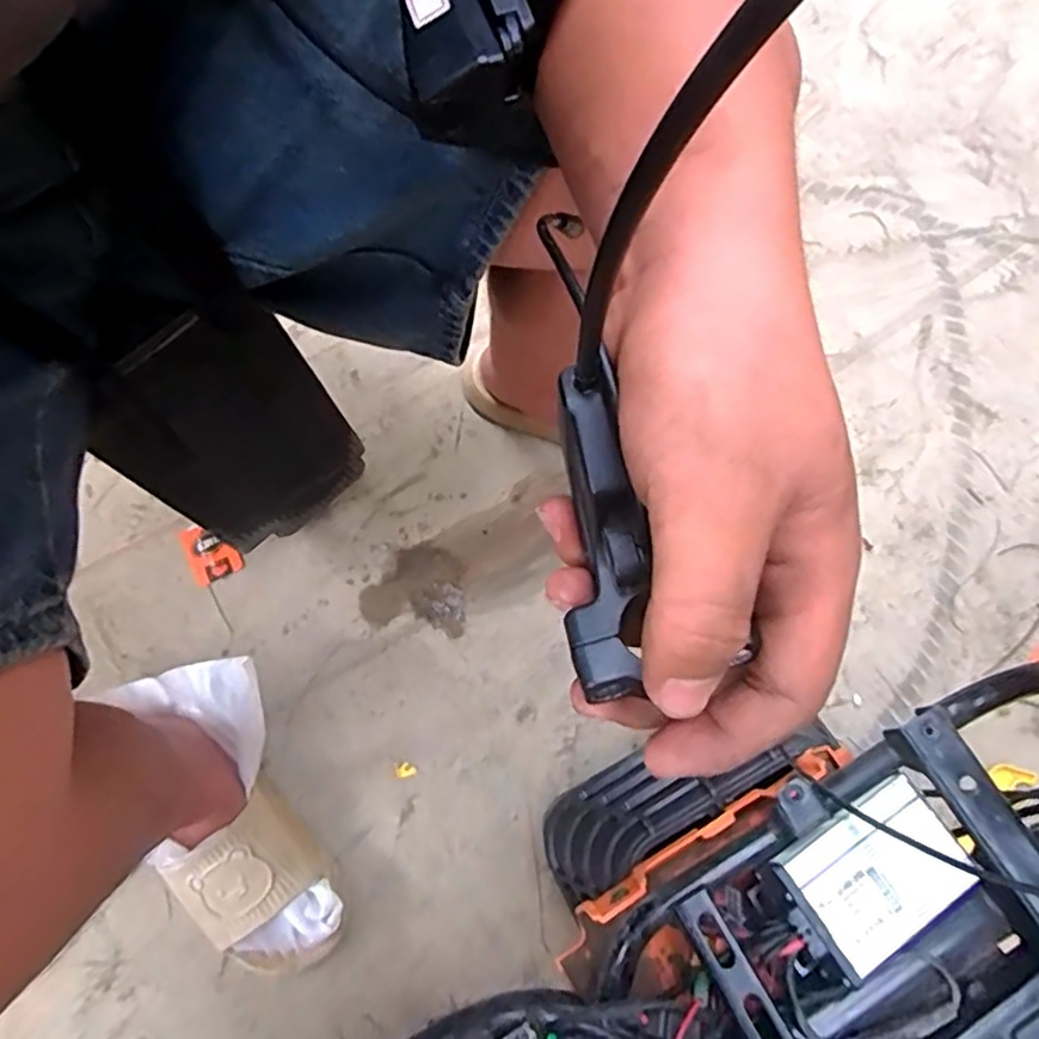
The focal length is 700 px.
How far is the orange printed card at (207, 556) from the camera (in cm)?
74.2
